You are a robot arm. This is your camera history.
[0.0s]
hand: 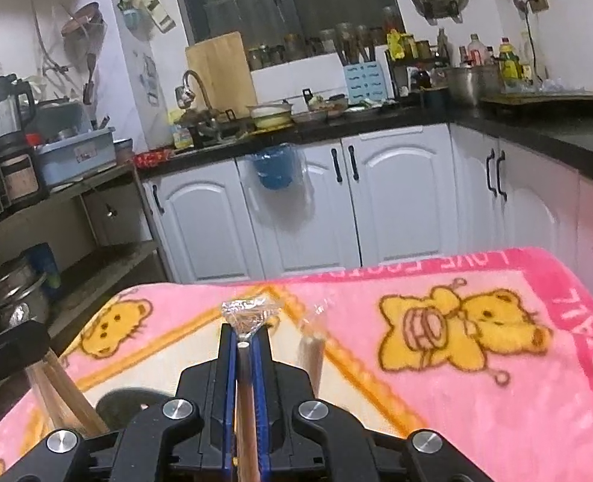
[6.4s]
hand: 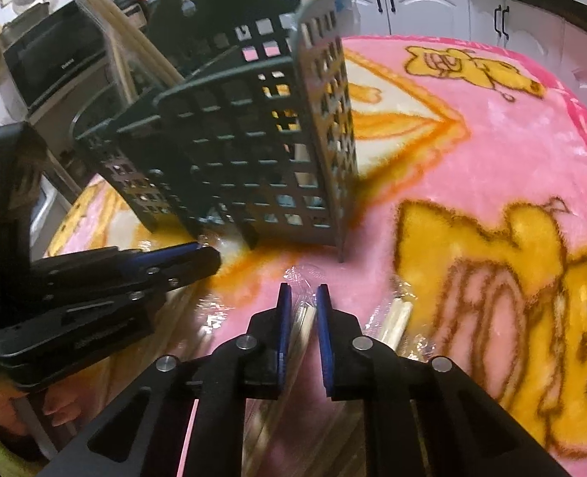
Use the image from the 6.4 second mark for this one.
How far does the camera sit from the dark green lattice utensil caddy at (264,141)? 0.09 metres
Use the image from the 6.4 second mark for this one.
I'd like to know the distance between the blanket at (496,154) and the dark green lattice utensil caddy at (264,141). 0.18 metres
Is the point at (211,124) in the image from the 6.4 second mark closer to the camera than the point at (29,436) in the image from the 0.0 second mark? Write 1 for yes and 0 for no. 1
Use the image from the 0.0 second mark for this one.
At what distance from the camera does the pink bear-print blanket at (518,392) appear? 0.29 metres
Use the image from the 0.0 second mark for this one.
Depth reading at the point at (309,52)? 1.74 metres
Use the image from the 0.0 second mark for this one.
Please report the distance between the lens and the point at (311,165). 1.35 metres
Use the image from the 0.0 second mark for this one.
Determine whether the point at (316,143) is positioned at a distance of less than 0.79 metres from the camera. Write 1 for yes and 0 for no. 0
